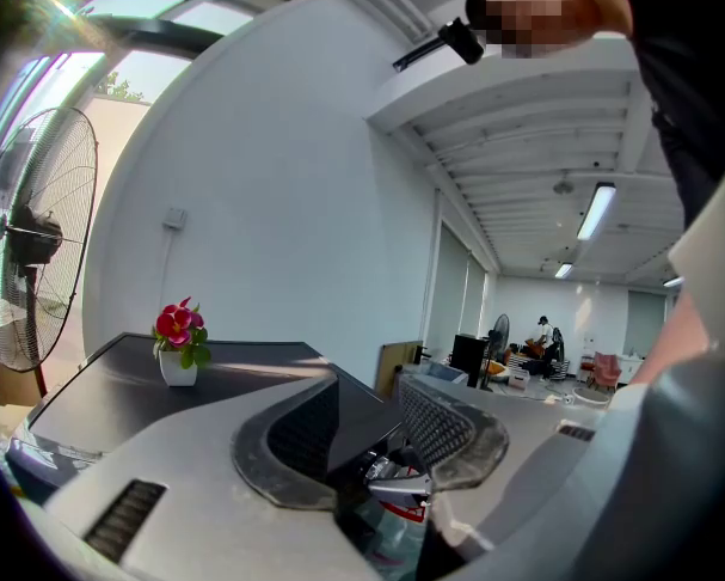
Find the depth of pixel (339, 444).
0.201 meters
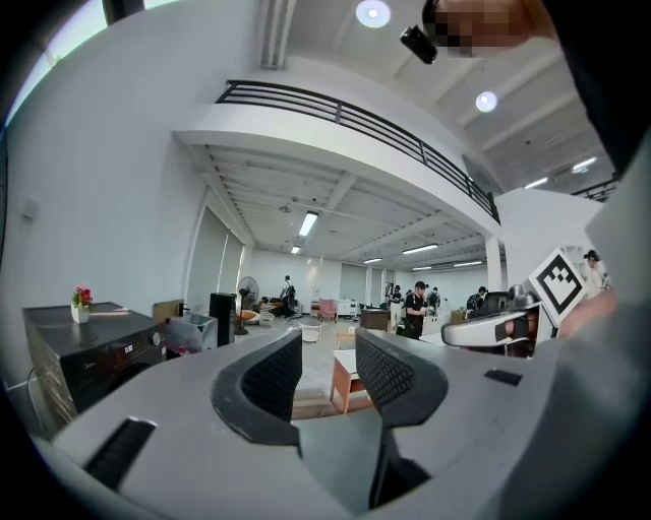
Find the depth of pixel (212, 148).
1.430 meters
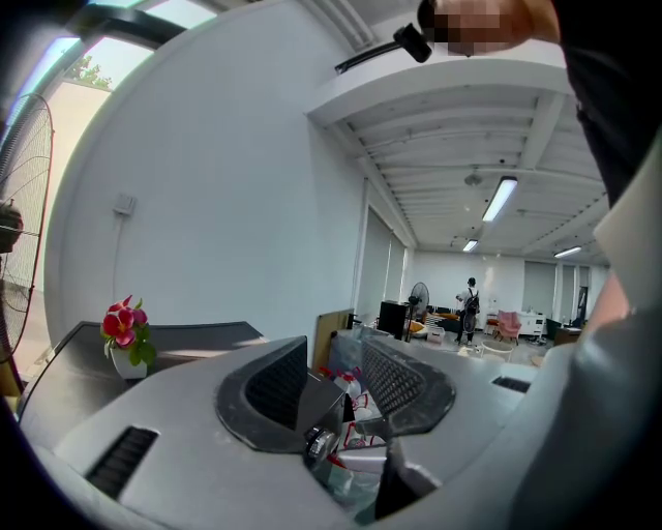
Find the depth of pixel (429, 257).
4.994 meters
